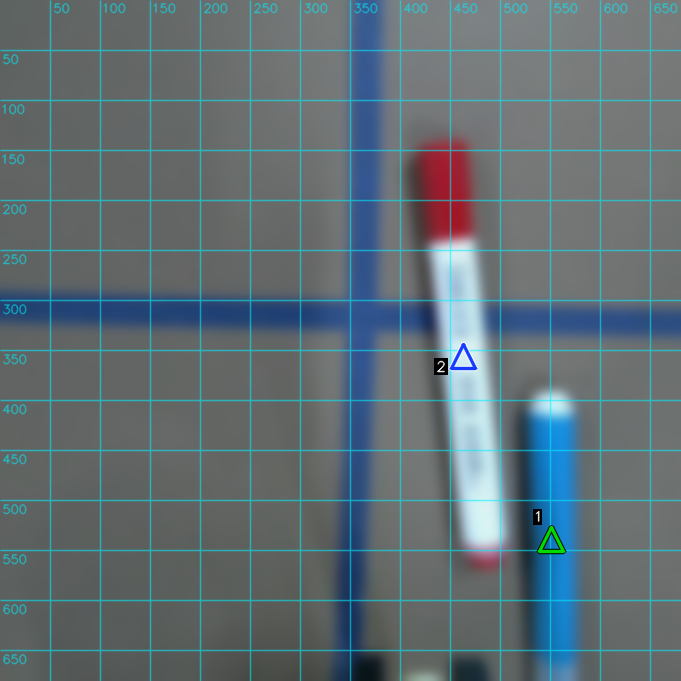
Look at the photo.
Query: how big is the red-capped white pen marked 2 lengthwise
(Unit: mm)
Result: 142 millimeters
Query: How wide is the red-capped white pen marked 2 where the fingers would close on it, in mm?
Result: 15 millimeters
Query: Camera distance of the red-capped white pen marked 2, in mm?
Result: 212 millimeters
